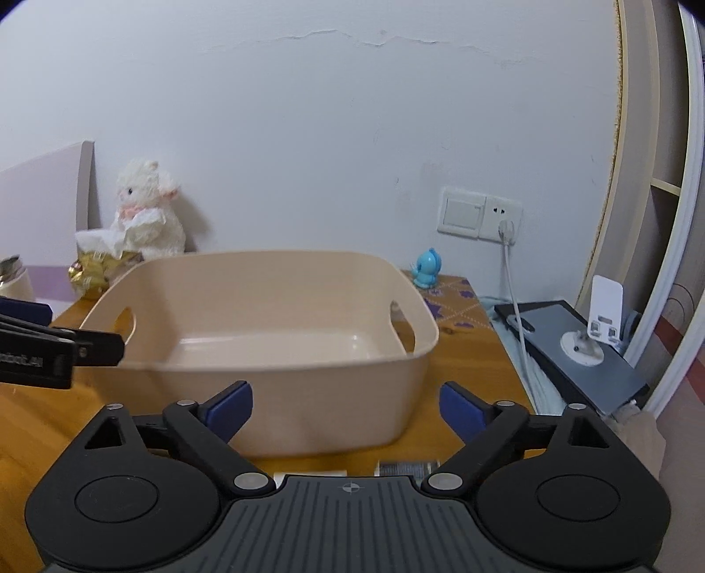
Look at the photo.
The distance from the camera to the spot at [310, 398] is 21 centimeters.
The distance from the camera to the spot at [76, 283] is 42 centimeters.
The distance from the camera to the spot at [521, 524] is 4 centimeters.
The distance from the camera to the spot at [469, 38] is 40 centimeters.
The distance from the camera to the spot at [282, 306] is 38 centimeters.
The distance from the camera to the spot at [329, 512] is 5 centimeters.
